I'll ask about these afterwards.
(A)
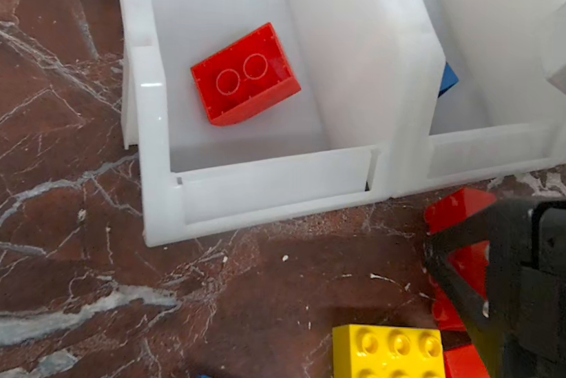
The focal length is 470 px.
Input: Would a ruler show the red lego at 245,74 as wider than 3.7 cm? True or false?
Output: true
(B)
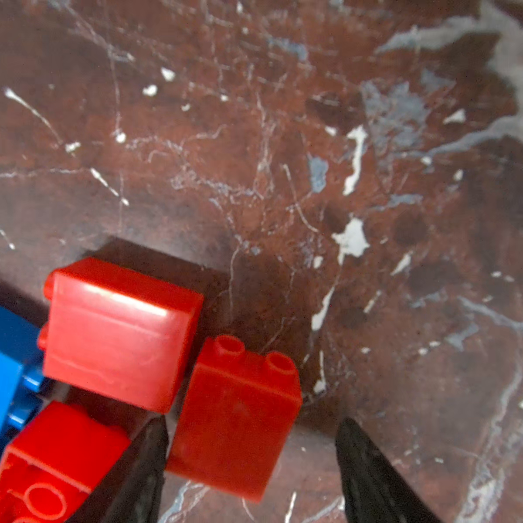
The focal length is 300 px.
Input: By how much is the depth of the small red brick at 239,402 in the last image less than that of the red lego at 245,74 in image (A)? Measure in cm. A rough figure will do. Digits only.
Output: 15
